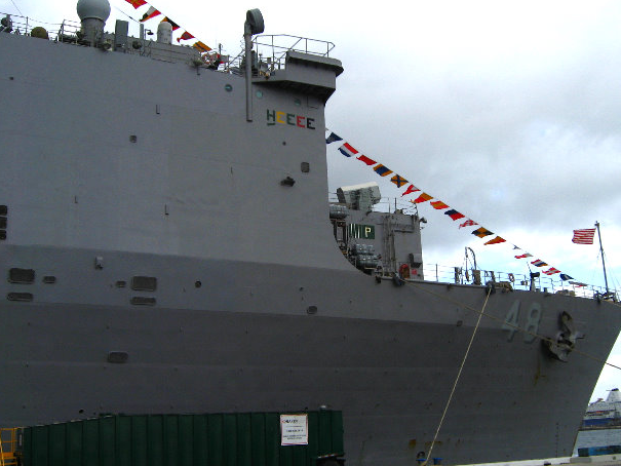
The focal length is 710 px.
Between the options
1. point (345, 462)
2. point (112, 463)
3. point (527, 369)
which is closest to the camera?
point (112, 463)

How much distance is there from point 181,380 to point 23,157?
6.45m

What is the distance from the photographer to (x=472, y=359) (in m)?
21.1

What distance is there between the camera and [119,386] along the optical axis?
16.8m

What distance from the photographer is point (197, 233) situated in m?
18.1

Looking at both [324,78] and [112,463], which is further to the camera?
[324,78]

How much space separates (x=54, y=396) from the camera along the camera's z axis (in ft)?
53.3

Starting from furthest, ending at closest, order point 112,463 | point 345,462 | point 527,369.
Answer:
point 527,369
point 345,462
point 112,463

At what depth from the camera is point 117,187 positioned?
57.7 ft

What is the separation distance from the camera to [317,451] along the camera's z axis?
703 inches

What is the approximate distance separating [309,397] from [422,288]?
4.62 meters

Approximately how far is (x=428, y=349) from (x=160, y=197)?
862 cm

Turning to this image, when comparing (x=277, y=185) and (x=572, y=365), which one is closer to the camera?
(x=277, y=185)

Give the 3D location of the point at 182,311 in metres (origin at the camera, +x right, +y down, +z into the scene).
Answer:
(-3.10, 1.90, 17.28)

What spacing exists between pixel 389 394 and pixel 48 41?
12746 mm

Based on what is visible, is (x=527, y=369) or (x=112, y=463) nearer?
(x=112, y=463)

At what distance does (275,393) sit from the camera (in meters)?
18.4

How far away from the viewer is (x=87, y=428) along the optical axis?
52.0 feet

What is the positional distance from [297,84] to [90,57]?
562cm

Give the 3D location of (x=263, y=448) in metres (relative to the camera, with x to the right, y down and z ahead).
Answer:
(-1.15, 5.26, 17.34)

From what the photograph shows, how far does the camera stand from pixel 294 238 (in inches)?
762

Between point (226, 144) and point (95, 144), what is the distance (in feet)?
11.1

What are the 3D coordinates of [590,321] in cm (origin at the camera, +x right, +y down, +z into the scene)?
(976, 309, 2441)
